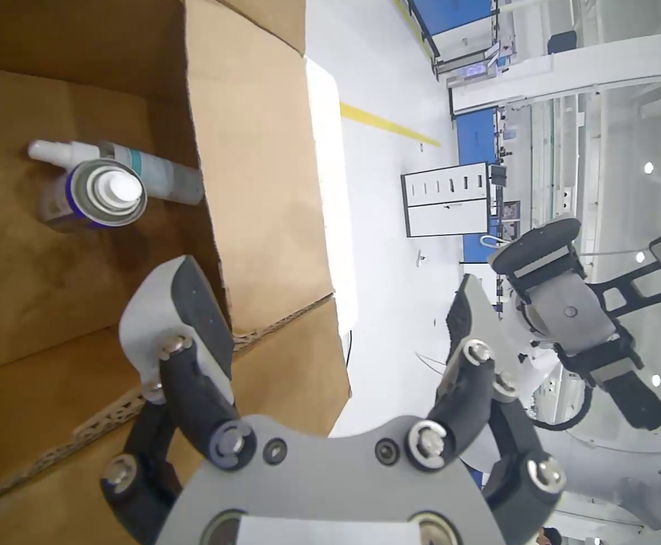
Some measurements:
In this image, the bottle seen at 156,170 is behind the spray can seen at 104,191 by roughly 3 inches.
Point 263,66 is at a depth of 8 inches.
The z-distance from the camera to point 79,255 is 9 inches.
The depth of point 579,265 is 7 inches.
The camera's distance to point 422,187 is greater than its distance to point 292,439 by 107 inches.
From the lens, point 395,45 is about 106 inches away.
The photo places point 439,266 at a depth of 167 inches.
